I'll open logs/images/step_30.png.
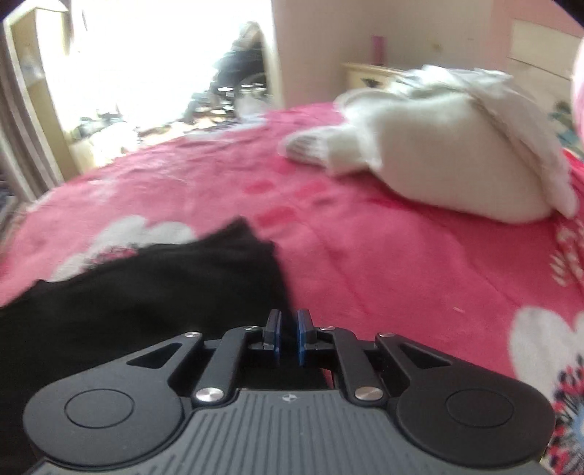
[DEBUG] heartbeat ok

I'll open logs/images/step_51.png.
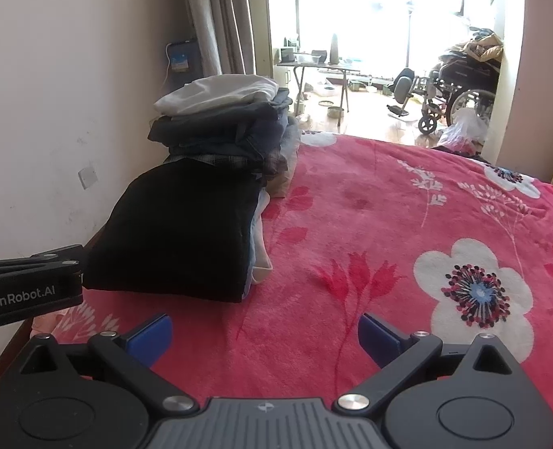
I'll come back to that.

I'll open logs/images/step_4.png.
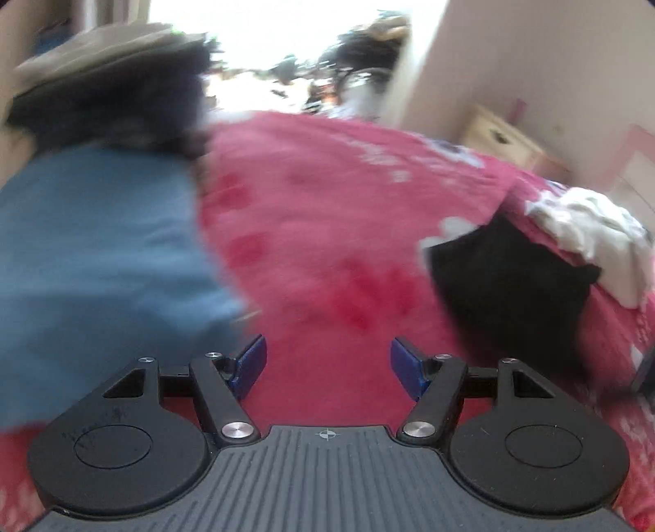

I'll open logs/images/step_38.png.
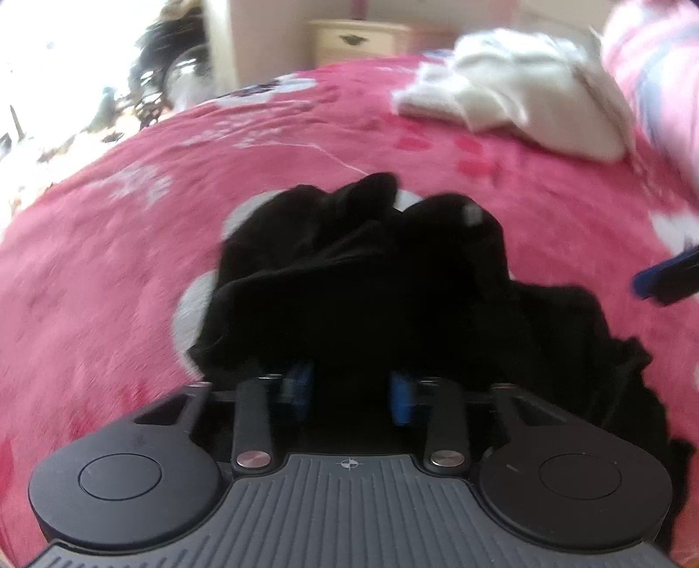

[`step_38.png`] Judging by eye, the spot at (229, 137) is 375 millimeters from the camera.
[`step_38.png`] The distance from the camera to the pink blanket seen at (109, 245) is 256 millimeters.
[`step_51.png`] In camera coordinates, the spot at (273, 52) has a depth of 1799 millimeters.
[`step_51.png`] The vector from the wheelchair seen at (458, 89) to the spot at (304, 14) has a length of 1487 millimeters.
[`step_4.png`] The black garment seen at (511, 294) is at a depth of 368 millimeters.
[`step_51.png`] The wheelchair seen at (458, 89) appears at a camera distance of 1677 millimeters.
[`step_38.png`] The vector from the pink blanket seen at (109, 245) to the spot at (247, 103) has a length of 337 millimeters.
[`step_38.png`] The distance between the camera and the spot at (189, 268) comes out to 236 millimeters.
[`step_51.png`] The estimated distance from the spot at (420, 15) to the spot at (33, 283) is 3532 millimeters.
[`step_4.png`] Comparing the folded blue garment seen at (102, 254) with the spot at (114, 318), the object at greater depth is the folded blue garment seen at (102, 254).
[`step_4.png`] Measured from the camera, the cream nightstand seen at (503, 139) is 1290 millimeters away.
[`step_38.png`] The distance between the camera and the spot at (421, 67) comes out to 552 millimeters.
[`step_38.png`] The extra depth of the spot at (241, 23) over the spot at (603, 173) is 695 millimeters.
